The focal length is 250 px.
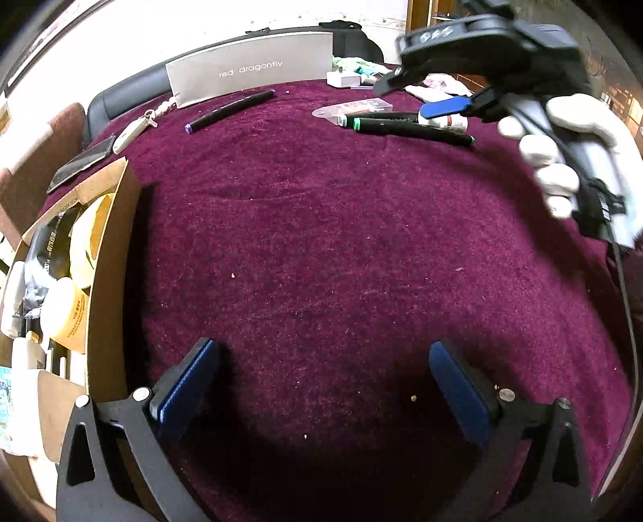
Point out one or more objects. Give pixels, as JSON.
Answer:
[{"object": "part-filled cardboard box", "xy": [109, 257]}]

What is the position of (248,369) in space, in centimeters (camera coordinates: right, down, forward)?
(-3.4, 4.5, 10.4)

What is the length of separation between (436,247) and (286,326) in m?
0.101

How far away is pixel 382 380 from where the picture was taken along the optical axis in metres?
0.102

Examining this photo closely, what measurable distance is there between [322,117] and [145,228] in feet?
0.648

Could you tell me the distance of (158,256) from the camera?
5.49 inches

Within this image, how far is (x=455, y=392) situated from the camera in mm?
77

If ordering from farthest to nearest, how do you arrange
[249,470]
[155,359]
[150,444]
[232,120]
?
[232,120]
[155,359]
[249,470]
[150,444]

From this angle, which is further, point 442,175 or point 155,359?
point 442,175

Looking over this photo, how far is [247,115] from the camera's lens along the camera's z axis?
25.8 cm

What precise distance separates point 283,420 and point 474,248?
0.152 metres

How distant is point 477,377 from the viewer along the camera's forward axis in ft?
0.232

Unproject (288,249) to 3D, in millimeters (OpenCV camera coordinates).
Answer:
(-19, -13, 141)

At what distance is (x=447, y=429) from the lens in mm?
86

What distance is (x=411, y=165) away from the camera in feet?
0.629

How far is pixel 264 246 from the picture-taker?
0.142 m

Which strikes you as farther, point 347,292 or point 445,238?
point 445,238

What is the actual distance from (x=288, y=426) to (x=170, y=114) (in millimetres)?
468
